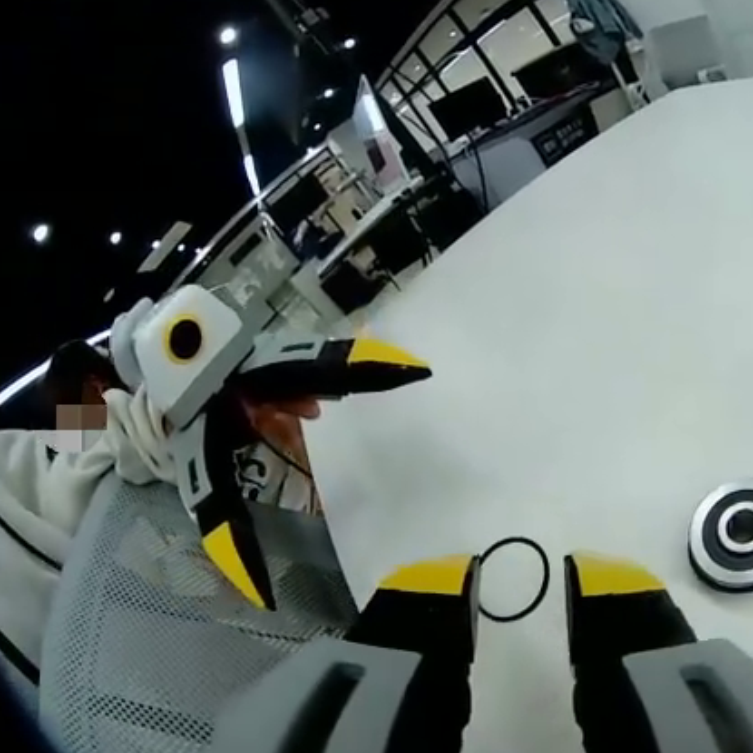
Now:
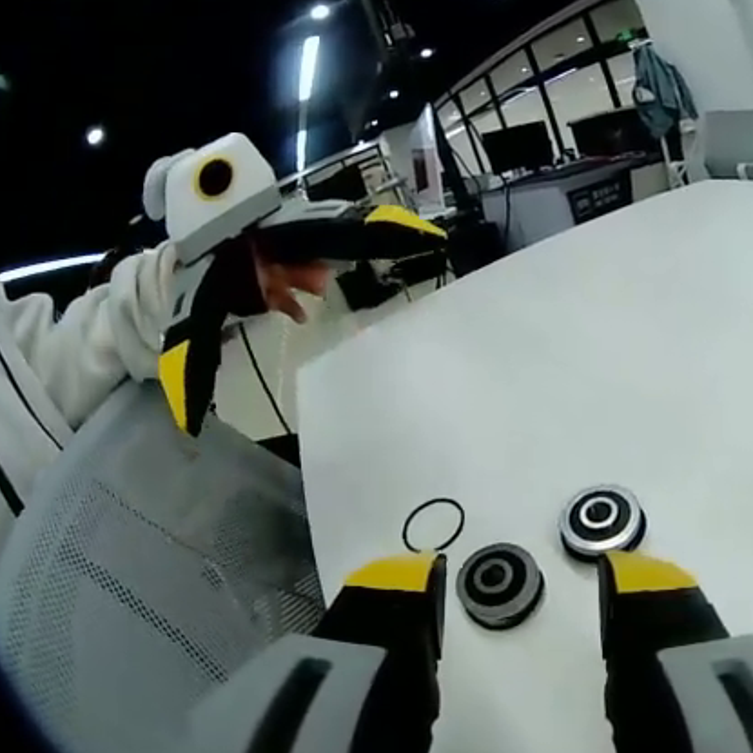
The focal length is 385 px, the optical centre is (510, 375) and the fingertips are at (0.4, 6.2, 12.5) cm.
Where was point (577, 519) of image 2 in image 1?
[713, 539]
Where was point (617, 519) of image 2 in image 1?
out of view
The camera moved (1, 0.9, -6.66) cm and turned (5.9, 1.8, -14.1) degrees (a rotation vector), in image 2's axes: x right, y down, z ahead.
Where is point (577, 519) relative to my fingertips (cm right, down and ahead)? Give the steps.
In image 1: (713, 539)
Lens distortion: too large to triangulate
Depth by eye ~ 18.3 cm
Right of the camera ~ 3.4 cm
Down from the camera ~ 7.3 cm
Offset = (right, down, depth) - fingertips = (3.4, 7.3, 18.3) - (0.4, 6.2, 12.5) = (3.0, 1.1, 5.8) cm
If I closed now, would that point be between the fingertips? no
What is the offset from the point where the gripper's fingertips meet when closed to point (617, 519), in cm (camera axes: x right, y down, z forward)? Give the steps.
In image 1: out of view, so can't triangulate
Depth by eye ~ 17.5 cm
Right of the camera ~ 5.3 cm
Down from the camera ~ 7.1 cm
Offset = (right, down, depth) - fingertips = (5.3, 7.1, 17.5) - (0.4, 6.2, 12.5) = (4.9, 0.9, 5.0) cm
If I closed now, would that point be between the fingertips? no
